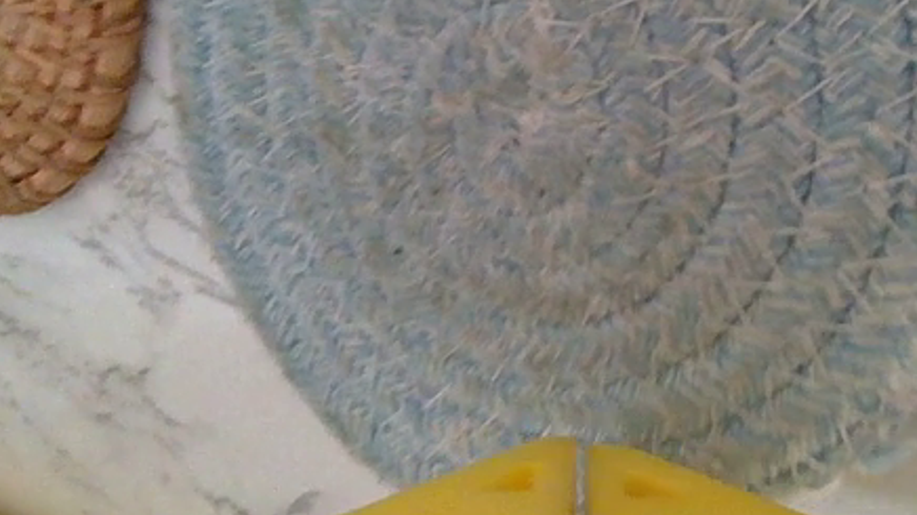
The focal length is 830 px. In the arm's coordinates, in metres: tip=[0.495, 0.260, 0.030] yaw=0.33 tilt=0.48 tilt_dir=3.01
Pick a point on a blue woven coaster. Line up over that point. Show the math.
Blue woven coaster: pixel (598, 40)
Spot straight below the gripper: (608, 447)
Error right in the picture ≈ 0.000 m
Error up in the picture ≈ 0.049 m
Picture right, in the arm's axes = (cos(yaw), sin(yaw)) = (cos(0.33), sin(0.33)) = (0.946, 0.324)
Picture up, in the arm's axes = (-sin(yaw), cos(yaw)) = (-0.324, 0.946)
Move = error right × picture right + error up × picture up = 0.000 × (0.946, 0.324) + 0.049 × (-0.324, 0.946) = (-0.016, 0.046) m
Goal = tip + move = (0.495, 0.260) + (-0.016, 0.046) = (0.479, 0.306) m
Distance to move = √((-0.016)² + 0.046²) = 0.049 m
Lined up already (within 0.02 m)? 0.049 ≥ 0.02, so no
